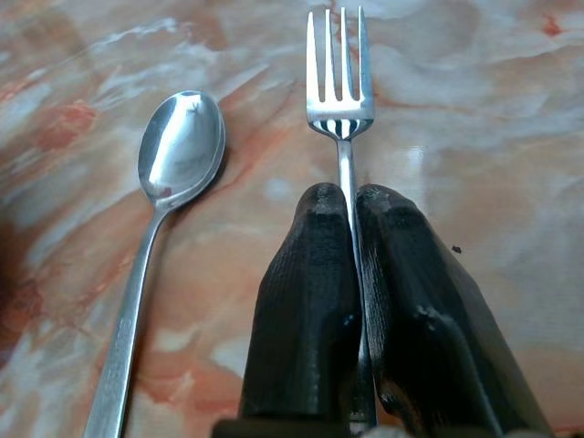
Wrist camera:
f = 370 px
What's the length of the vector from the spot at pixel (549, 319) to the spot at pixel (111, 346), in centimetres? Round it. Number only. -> 13
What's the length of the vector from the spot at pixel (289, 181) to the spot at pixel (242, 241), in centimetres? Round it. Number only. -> 3
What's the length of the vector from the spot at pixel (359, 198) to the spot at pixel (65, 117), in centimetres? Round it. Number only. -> 19
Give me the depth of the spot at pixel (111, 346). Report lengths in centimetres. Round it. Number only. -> 12
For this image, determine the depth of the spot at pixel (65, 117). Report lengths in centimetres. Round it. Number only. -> 21
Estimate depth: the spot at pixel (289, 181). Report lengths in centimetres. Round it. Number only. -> 15
